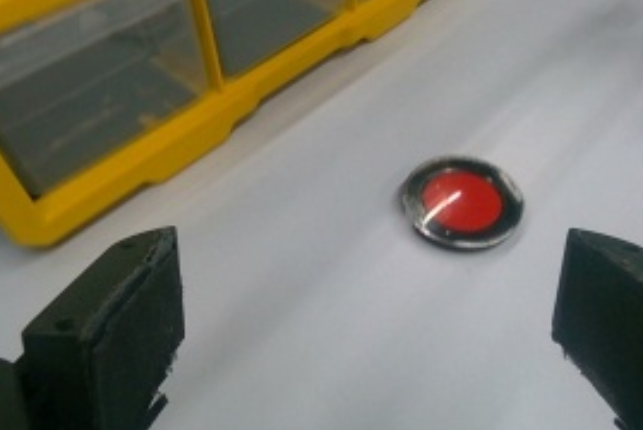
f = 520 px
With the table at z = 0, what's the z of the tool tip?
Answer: 124 mm
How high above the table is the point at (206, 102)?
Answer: 25 mm
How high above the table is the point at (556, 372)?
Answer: 0 mm
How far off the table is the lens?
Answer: 218 mm
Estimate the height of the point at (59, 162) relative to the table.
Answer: 39 mm
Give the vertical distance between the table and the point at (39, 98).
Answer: 75 mm
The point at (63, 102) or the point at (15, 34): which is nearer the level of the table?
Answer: the point at (63, 102)
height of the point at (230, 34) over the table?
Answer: 54 mm
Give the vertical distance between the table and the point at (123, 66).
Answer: 69 mm
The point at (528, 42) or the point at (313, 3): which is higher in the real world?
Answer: the point at (313, 3)
